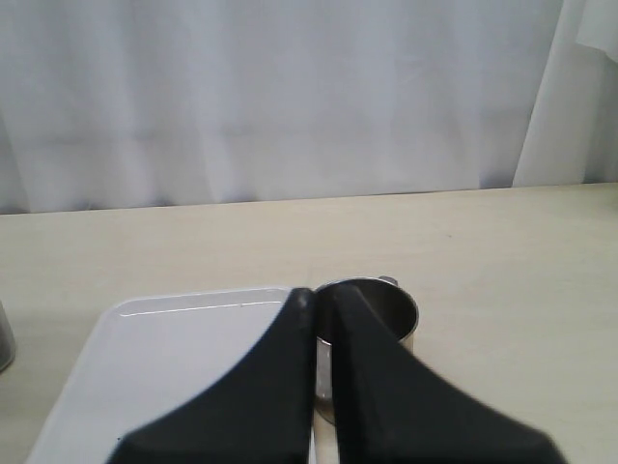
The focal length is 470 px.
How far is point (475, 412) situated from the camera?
0.062 meters

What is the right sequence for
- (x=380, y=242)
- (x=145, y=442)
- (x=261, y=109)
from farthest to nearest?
(x=261, y=109)
(x=380, y=242)
(x=145, y=442)

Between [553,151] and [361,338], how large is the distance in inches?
29.49

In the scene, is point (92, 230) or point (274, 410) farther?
point (92, 230)

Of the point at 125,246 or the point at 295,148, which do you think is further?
the point at 295,148

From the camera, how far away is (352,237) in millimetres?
626

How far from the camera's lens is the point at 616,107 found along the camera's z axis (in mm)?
703

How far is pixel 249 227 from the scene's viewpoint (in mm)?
665

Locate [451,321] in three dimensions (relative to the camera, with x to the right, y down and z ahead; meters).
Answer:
(0.139, 0.105, 0.464)

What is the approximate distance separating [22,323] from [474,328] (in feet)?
1.480

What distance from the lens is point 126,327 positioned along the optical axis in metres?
0.477

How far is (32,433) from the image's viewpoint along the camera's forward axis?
365 mm

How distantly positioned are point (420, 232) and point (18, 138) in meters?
0.579

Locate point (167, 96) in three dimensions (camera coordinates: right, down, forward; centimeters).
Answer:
(-19.5, -16.2, 66.3)

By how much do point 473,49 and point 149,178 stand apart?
0.500 metres

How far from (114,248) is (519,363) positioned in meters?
0.492

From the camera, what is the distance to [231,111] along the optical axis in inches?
26.64

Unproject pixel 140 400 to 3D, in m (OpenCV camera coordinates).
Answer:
(-0.136, 0.152, 0.391)

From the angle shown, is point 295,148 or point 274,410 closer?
point 274,410

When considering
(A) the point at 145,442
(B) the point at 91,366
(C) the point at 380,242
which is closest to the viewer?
(A) the point at 145,442

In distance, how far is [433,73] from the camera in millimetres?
663

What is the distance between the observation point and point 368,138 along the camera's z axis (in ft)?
2.312

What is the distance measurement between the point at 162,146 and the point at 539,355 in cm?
54.7
